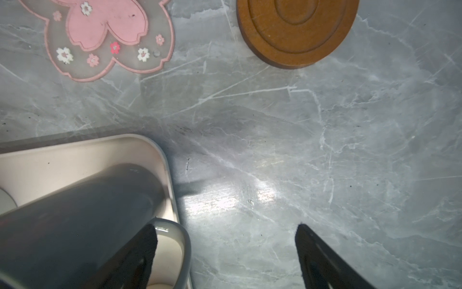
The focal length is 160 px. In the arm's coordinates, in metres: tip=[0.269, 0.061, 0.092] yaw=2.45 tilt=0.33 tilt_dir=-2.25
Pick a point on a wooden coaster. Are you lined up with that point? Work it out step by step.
Wooden coaster: at (292, 32)
Spot straight below the gripper: (224, 178)
Gap right in the image ≈ 0.064 m
Gap up in the image ≈ 0.133 m
Image right, in the arm's axes = (cos(yaw), sin(yaw)) = (cos(2.45), sin(2.45)) = (-0.770, 0.638)
Image up, in the arm's axes = (-sin(yaw), cos(yaw)) = (-0.638, -0.770)
Move = gap right · image right + gap up · image up = 0.064 · (-0.770, 0.638) + 0.133 · (-0.638, -0.770) = (-0.134, -0.062) m
Target = tip + move = (0.269, 0.061) + (-0.134, -0.062) = (0.135, -0.001) m
Length of the move = √((-0.134)² + (-0.062)²) = 0.148 m
Lined up (within 0.02 m)? 0.148 ≥ 0.02, so no
